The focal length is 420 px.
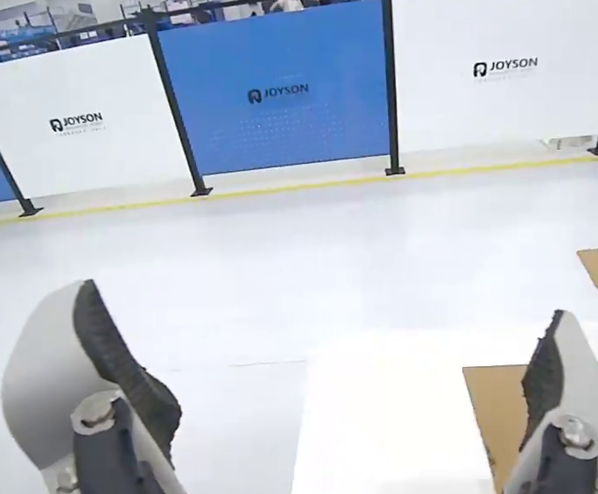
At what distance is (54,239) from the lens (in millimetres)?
2874

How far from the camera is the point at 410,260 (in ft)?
6.59

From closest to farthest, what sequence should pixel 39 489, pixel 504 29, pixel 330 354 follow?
pixel 330 354
pixel 39 489
pixel 504 29

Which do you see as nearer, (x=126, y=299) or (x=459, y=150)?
(x=126, y=299)

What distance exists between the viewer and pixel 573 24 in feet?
8.02

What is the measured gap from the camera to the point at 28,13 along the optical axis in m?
8.74

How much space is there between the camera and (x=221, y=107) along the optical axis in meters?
2.93

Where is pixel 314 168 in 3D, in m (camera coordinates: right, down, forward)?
(0.124, -0.591, 3.274)

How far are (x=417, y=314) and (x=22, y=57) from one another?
3.05 metres

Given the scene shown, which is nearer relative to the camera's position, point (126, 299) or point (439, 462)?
point (439, 462)

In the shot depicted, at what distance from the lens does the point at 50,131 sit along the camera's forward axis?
3136 mm

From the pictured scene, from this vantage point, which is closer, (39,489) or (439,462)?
(439,462)

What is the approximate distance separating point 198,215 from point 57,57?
135.1cm

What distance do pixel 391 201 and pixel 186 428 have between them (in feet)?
6.03

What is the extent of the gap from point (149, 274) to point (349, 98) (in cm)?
166.2

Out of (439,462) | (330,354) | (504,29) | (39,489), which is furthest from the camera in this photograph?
(504,29)

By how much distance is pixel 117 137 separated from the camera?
310.4 cm

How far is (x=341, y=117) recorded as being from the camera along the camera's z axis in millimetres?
2874

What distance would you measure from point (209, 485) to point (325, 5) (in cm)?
256.4

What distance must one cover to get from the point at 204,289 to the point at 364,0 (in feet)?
6.37

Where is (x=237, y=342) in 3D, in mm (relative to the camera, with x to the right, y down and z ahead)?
(-244, 378, 1663)

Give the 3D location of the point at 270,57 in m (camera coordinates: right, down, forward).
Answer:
(-0.176, -1.174, 2.745)

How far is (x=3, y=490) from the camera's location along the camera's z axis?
1.23 metres
